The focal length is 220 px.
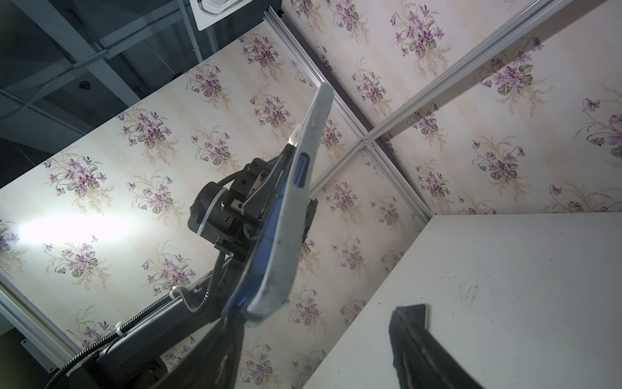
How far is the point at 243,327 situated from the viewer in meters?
0.094

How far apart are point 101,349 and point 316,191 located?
0.582 metres

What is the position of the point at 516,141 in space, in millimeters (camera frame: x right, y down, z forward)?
(471, -112, 512)

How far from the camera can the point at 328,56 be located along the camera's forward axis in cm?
80.4

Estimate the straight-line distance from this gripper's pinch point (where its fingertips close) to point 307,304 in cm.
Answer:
71.7

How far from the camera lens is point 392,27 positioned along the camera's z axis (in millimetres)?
579

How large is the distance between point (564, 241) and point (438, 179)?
35.7 cm

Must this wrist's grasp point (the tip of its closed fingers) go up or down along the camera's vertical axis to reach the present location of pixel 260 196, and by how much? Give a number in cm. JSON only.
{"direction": "up", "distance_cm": 4.7}

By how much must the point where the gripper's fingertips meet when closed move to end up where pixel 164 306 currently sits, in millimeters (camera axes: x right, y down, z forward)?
(-219, 104, 223)

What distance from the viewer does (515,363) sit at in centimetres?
35.1

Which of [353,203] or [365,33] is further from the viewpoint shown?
[353,203]

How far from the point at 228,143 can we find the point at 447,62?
658 millimetres

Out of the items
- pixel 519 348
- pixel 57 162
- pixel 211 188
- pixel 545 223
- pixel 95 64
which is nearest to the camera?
pixel 211 188

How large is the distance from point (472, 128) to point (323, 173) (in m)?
0.457

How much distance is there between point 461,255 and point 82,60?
2923 millimetres

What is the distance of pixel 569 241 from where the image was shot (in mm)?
432

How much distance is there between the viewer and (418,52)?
1.864ft

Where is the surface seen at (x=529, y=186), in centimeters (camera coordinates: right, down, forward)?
(52.5, -1.5, 53.5)

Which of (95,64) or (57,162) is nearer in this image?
(57,162)

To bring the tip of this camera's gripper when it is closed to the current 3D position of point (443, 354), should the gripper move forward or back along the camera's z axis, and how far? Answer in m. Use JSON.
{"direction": "back", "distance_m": 0.027}

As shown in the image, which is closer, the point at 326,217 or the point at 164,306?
the point at 164,306

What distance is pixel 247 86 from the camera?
2.514ft

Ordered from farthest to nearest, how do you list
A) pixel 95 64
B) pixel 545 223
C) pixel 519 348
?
1. pixel 95 64
2. pixel 545 223
3. pixel 519 348

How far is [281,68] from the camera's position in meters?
0.805

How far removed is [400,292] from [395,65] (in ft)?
2.073

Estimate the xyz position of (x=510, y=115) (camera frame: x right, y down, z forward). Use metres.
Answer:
(0.442, -0.163, 0.495)

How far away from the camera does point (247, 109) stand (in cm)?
76.0
